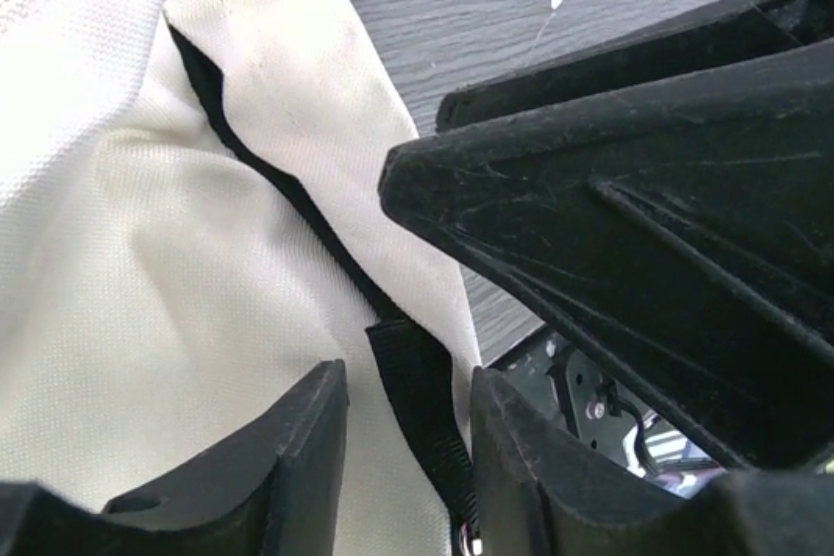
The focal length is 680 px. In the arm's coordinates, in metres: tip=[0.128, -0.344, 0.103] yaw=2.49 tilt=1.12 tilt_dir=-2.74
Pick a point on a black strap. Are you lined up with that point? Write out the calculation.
Black strap: pixel (417, 378)
Where the gripper would land if lowered vertically: (402, 384)
Offset right in the image ≈ 0.020 m
Offset up in the image ≈ -0.001 m
Image right, in the arm's axes = (cos(yaw), sin(yaw)) = (cos(2.49), sin(2.49)) = (-0.795, 0.606)
Image up, in the arm's axes = (-sin(yaw), cos(yaw)) = (-0.606, -0.795)
Move = offset right * image right + offset up * image up = 0.020 * (-0.795, 0.606) + (-0.001) * (-0.606, -0.795) = (-0.015, 0.013) m
Target = tip + move = (0.128, -0.344) + (-0.015, 0.013) = (0.113, -0.331) m
Distance to move = sqrt((-0.015)^2 + 0.013^2) = 0.01985 m
Lined up (within 0.02 m)? 0.01985 < 0.02, so yes
